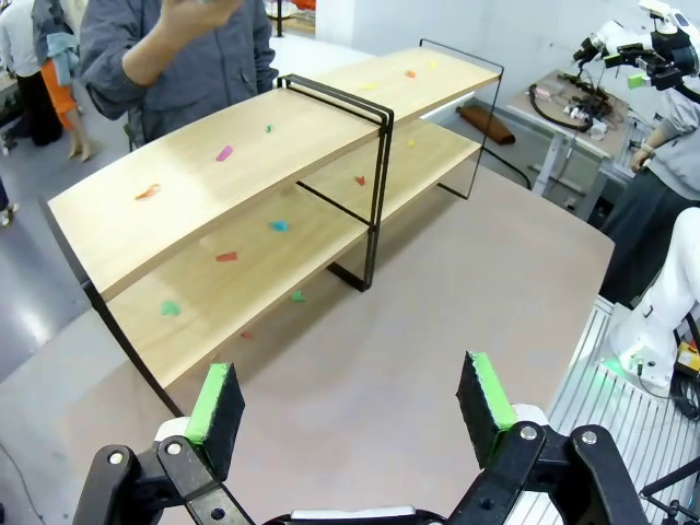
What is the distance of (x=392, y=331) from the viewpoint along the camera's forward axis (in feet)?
2.281

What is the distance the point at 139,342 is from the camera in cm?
46.3

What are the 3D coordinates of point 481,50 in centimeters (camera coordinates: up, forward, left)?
(199.5, 312.7, -118.5)

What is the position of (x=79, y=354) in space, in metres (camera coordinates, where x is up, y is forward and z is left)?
(-0.339, 1.274, 1.073)

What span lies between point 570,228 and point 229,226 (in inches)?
32.78

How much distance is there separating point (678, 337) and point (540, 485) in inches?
41.30

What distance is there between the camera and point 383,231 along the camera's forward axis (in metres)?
0.874

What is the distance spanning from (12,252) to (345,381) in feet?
7.842

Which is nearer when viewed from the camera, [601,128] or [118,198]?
[118,198]

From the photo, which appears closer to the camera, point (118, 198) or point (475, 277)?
point (118, 198)

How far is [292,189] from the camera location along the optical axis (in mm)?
695

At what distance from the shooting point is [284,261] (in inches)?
22.67

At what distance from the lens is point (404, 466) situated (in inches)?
20.90

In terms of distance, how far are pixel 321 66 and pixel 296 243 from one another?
1333mm

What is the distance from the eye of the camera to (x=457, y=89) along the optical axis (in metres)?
0.633

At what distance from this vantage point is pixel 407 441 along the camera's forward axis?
22.00 inches

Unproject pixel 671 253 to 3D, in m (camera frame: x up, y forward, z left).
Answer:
(0.034, 0.680, -0.709)

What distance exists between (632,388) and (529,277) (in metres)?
0.403

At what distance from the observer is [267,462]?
0.523m

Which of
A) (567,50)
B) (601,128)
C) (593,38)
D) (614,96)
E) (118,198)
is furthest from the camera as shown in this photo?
(567,50)

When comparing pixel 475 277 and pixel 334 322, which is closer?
pixel 334 322

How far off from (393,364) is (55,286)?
1.918 m

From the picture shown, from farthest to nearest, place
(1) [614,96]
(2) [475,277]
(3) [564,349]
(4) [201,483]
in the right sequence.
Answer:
(1) [614,96] → (2) [475,277] → (3) [564,349] → (4) [201,483]
